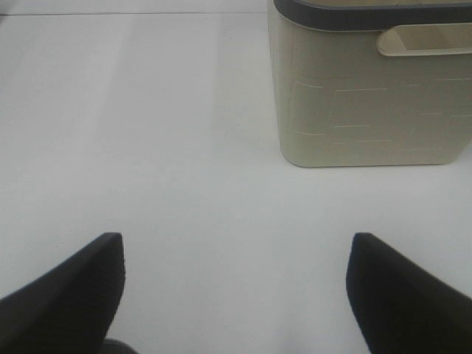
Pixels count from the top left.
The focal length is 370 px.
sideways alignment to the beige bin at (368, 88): 11cm to the right
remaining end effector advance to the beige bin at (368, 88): 21cm
